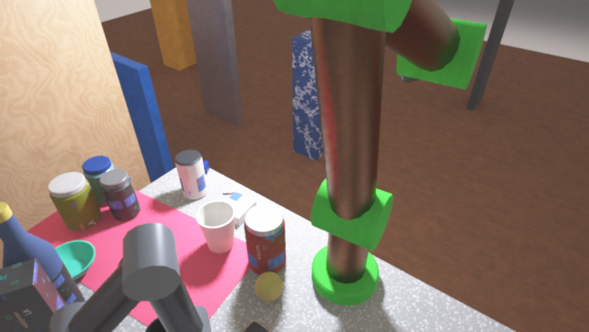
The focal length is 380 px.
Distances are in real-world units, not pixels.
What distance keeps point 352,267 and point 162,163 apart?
1.804 metres

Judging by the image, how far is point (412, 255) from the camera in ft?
6.646

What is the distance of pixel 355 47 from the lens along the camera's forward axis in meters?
0.392

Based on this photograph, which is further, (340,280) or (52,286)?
(340,280)

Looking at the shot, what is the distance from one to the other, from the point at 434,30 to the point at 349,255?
415 millimetres

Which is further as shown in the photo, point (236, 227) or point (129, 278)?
point (236, 227)

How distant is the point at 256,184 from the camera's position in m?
2.481

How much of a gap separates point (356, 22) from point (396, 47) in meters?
0.163

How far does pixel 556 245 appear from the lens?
2073 mm

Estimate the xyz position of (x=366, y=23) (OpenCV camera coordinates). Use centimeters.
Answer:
(6.6, -13.1, 35.3)

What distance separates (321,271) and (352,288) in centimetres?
7.3

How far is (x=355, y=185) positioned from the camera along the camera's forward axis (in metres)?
0.573

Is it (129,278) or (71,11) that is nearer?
(129,278)

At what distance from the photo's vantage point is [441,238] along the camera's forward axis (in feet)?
6.933

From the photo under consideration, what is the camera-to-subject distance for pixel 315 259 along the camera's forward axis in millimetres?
819

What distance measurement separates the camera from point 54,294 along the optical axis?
630mm

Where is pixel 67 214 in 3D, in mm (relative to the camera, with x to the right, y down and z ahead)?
(-525, 112, 887)
